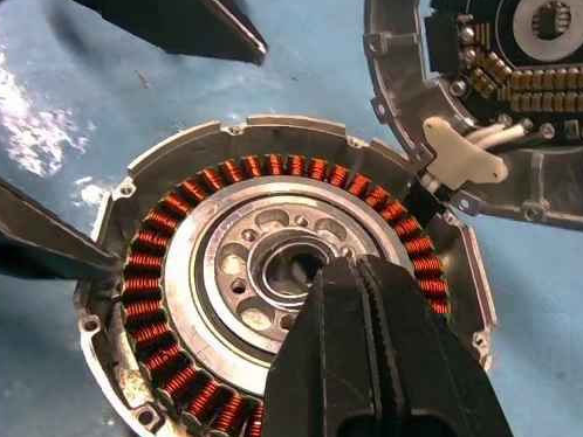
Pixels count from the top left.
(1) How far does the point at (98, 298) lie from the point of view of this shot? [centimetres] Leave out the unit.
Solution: 10.5
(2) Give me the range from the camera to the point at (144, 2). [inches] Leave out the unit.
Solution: 5.2
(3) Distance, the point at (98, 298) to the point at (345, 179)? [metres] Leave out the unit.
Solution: 0.073
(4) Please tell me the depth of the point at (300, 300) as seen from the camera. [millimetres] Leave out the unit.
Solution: 108
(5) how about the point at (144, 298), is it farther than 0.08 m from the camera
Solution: Yes
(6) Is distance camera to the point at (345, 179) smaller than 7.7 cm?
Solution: No
